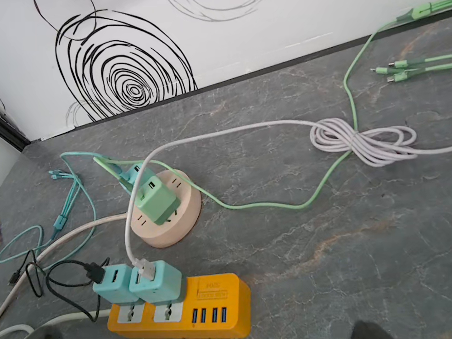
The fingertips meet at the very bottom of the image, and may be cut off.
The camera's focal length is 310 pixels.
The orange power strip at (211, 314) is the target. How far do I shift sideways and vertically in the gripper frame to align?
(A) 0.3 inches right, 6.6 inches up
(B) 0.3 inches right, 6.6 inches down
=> B
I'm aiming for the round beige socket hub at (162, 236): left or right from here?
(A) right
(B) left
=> B
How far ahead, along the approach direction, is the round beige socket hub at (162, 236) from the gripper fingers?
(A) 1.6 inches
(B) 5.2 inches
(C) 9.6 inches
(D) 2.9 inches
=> C
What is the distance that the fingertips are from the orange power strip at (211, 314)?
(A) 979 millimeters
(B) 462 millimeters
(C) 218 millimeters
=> C
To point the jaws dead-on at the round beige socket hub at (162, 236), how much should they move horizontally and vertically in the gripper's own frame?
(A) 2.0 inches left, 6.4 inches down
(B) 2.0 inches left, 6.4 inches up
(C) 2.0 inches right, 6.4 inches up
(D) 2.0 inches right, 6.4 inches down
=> A
